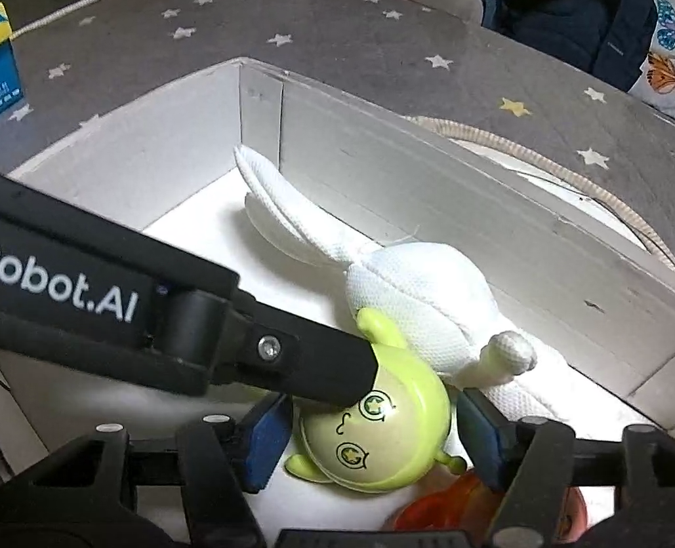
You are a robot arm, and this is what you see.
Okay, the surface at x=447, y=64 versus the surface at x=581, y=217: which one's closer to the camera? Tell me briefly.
The surface at x=581, y=217, by the look of it.
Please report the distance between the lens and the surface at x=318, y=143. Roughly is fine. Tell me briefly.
About 0.23 meters.
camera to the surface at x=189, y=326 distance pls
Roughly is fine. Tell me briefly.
Around 0.07 meters.
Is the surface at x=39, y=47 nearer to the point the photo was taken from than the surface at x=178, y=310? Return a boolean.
false
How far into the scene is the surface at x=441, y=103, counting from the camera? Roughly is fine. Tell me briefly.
0.34 meters.
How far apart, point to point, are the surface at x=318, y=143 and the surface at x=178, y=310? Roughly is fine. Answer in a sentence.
It comes to 0.18 meters.
